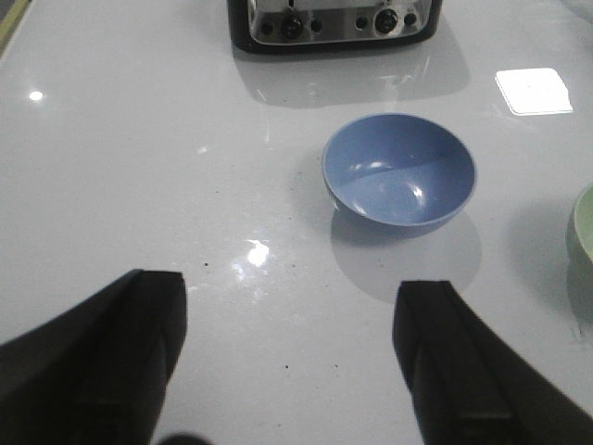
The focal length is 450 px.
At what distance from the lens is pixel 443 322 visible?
3.68 inches

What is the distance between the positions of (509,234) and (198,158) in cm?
31.6

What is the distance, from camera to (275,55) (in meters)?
0.581

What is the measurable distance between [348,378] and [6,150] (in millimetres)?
430

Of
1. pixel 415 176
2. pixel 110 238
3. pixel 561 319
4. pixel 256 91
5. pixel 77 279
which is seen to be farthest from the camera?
pixel 256 91

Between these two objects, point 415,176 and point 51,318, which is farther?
point 415,176

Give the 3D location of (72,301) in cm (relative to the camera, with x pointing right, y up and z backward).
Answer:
(-19.0, -8.5, -38.8)

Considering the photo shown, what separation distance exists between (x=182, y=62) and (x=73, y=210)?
24.7 cm

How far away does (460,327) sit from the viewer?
0.301 ft

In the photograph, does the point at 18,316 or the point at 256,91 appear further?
the point at 256,91

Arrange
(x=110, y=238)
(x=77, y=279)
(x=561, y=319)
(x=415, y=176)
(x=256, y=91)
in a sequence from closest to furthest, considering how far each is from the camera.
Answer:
1. (x=561, y=319)
2. (x=77, y=279)
3. (x=110, y=238)
4. (x=415, y=176)
5. (x=256, y=91)

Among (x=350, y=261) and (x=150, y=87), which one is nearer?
(x=350, y=261)

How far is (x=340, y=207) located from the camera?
38.8 cm

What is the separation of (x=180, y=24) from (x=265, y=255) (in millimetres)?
402

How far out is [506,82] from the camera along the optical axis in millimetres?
551

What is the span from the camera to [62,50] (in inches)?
24.01

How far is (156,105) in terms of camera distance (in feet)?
1.772

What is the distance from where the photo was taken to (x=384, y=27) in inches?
21.91

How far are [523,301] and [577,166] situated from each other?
178 mm

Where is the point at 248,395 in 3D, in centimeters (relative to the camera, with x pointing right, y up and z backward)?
(-3.6, -14.4, -33.9)

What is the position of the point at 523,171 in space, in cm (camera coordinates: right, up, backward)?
(23.1, 3.1, -46.7)

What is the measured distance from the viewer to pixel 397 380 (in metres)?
0.344
